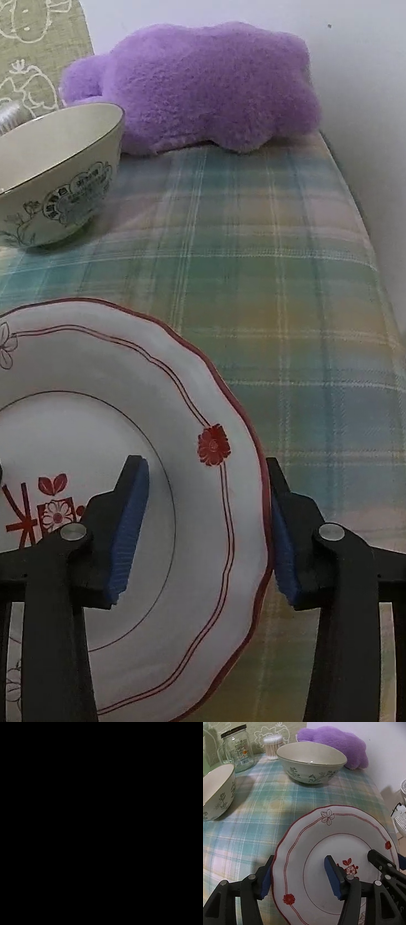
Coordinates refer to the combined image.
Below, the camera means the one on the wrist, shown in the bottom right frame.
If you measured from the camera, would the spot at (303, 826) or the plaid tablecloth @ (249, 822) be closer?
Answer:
Going with the spot at (303, 826).
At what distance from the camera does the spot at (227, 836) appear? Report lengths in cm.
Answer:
Close to 13.3 cm.
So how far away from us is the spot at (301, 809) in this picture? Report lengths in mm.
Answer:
Somewhere near 167 mm.
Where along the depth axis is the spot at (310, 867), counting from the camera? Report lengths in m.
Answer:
Its depth is about 0.117 m.
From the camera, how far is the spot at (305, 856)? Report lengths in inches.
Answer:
Looks like 4.6 in.
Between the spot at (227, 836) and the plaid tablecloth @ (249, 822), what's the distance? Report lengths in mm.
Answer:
Roughly 47 mm in a straight line.
